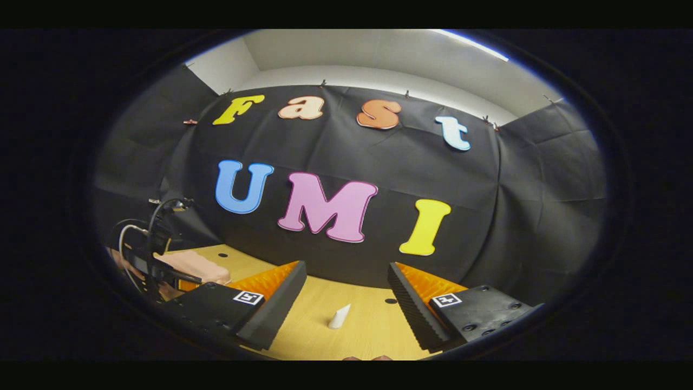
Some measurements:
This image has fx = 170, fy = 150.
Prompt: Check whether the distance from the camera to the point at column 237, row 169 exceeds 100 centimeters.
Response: Nope.

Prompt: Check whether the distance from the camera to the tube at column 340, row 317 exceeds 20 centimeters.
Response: Yep.

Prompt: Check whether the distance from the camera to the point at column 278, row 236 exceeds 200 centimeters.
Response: Nope.

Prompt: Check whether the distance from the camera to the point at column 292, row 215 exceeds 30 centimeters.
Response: Yep.

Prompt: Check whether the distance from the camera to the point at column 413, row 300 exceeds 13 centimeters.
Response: Nope.

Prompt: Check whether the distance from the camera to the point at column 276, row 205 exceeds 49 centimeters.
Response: Yep.

